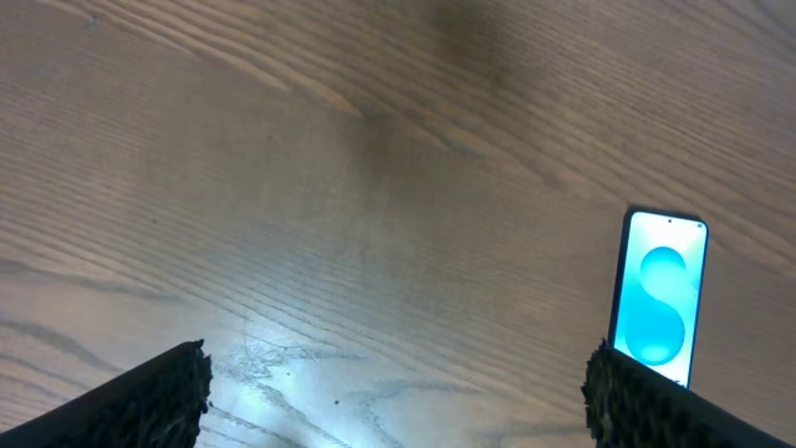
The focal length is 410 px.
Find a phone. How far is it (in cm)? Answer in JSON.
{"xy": [664, 235], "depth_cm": 34.5}
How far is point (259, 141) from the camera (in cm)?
31.7
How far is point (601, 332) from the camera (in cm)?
34.5
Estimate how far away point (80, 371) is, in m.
0.298
